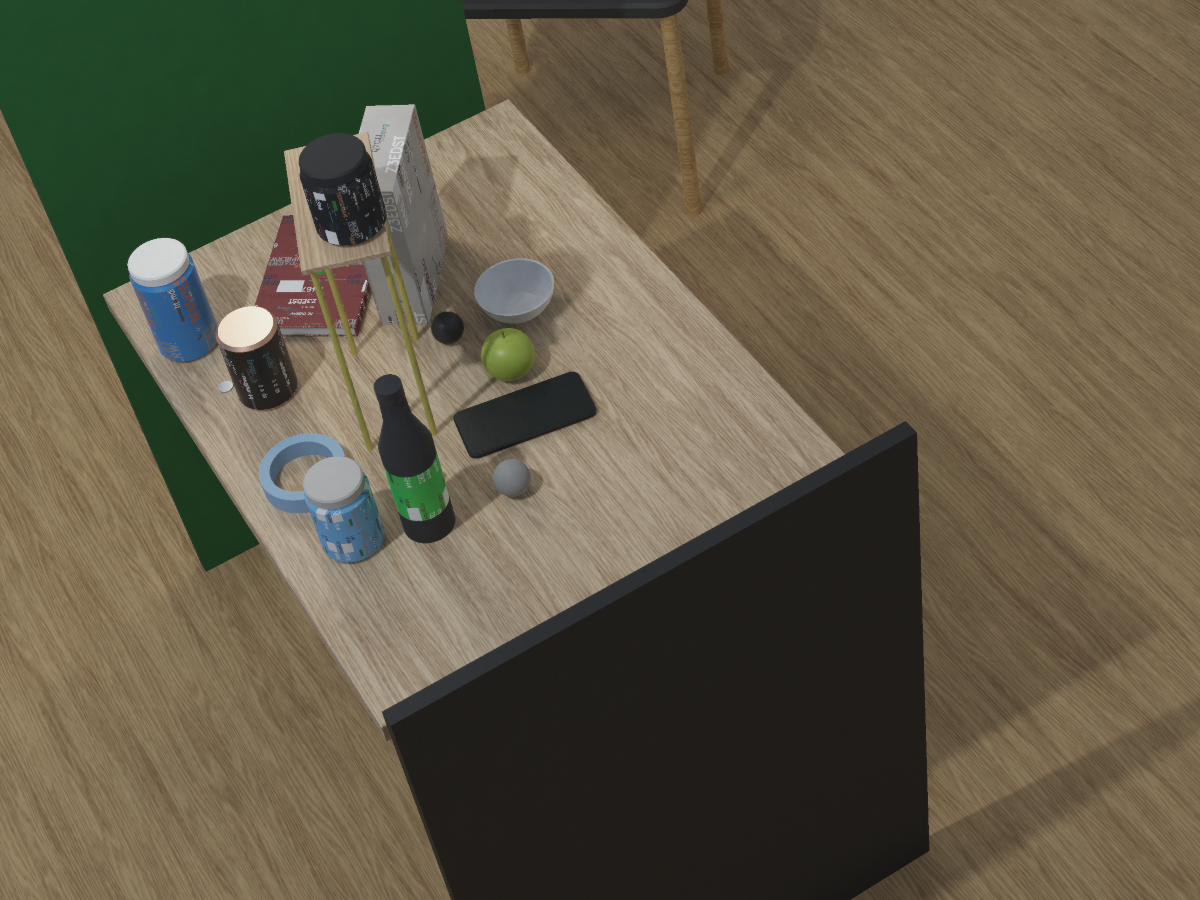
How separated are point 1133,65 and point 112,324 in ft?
6.324

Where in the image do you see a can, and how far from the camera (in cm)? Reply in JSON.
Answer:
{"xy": [256, 358], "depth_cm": 249.0}

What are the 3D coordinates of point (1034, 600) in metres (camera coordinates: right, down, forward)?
(0.630, 0.218, 3.094)

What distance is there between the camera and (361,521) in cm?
234.1

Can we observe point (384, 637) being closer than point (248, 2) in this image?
Yes

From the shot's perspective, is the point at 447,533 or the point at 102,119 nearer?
the point at 447,533

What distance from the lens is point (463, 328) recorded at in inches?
101.58

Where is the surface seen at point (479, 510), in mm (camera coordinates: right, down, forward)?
(-136, 68, 2413)

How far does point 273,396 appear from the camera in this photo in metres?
2.542

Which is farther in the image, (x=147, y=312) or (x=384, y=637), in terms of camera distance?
(x=147, y=312)

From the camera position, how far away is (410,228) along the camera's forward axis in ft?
8.315

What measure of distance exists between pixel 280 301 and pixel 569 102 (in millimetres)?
1429

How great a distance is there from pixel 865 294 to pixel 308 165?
5.015 feet

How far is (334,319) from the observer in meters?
2.625

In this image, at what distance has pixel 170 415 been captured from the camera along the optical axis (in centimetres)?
309.4

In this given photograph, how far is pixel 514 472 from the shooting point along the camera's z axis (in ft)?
7.840

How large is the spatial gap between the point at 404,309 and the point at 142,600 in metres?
0.944

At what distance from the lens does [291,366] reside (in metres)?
2.553
